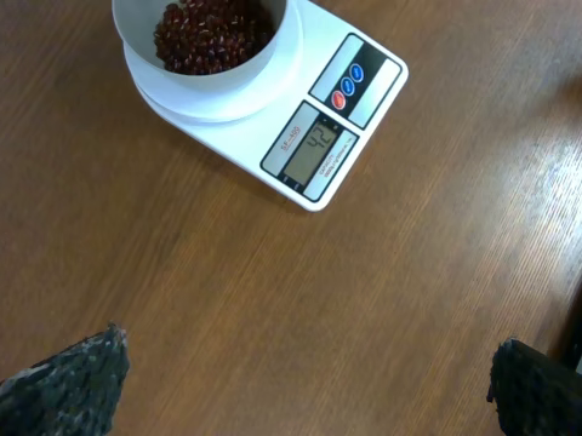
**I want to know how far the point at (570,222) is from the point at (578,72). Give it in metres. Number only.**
0.141

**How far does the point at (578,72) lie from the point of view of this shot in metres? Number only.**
0.341

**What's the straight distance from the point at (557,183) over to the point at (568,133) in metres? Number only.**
0.048

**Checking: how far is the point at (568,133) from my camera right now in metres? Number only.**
0.332

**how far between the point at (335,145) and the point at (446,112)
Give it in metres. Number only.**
0.109

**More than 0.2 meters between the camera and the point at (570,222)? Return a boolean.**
True

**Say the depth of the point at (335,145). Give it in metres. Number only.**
0.322

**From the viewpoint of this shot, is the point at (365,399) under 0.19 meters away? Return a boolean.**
False

